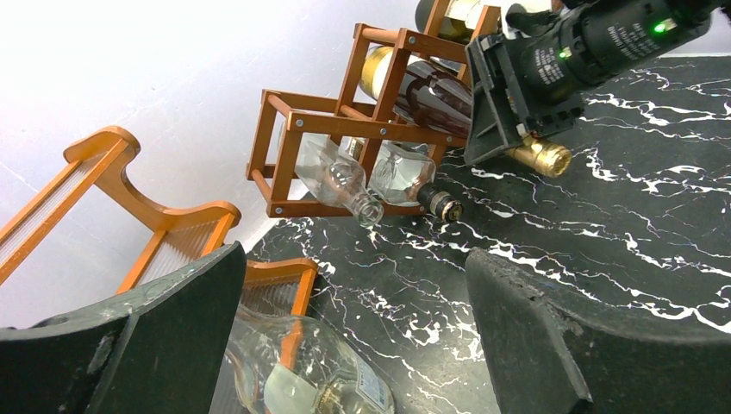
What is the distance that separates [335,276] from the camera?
53.6cm

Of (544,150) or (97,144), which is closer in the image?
(544,150)

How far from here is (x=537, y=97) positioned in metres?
0.309

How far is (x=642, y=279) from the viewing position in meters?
0.352

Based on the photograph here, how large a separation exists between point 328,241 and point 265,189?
162 mm

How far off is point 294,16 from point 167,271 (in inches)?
18.47

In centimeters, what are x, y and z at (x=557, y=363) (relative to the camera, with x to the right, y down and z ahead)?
(4.3, 3.3, 8.0)

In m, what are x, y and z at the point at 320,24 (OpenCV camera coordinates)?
(-0.070, -0.340, 0.679)

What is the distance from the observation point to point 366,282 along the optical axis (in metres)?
0.502

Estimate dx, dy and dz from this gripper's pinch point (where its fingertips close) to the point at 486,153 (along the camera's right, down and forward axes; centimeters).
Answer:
(12.5, -7.2, 20.9)

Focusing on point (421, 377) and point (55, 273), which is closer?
point (421, 377)

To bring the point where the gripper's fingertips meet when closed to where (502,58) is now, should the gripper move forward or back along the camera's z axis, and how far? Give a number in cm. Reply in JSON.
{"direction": "forward", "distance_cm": 16.1}

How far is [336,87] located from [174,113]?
0.304 m

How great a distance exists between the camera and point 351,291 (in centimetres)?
50.4

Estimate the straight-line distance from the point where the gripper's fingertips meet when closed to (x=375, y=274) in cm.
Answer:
36.2

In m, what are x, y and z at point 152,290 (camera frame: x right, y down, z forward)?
(-0.055, 0.021, 0.098)

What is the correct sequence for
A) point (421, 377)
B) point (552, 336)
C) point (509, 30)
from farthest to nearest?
point (421, 377), point (509, 30), point (552, 336)

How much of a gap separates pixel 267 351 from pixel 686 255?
15.38 inches

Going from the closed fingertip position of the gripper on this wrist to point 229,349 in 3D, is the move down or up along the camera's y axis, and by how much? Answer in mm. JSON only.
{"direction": "down", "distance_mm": 78}

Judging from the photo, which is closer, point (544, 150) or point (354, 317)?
point (544, 150)

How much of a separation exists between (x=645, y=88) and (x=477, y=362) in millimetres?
448

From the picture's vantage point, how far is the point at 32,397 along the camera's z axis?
5.8 cm

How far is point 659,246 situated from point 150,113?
26.05 inches

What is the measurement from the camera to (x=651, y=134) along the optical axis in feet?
1.499

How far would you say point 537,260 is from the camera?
414 millimetres

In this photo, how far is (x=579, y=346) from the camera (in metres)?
0.072

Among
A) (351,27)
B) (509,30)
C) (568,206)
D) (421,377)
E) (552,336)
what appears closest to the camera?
(552,336)
